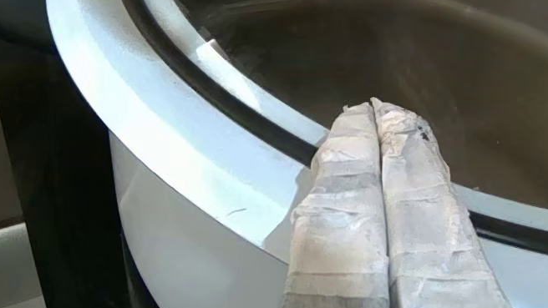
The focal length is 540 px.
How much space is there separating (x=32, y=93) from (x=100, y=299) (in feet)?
0.466

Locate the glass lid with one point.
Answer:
(547, 56)

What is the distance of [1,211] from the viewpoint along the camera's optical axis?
0.251m

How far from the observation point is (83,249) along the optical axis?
0.242 m

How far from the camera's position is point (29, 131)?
0.291 metres

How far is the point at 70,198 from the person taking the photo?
10.28 inches

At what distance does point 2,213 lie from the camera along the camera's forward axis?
0.250 meters

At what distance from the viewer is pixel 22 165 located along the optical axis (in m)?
0.273

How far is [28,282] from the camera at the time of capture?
0.227 metres

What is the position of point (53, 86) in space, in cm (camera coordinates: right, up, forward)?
(-12.4, 3.9, 32.1)

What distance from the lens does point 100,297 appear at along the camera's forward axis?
226 millimetres

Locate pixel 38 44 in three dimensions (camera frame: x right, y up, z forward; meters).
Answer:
(-0.143, 0.068, 0.348)
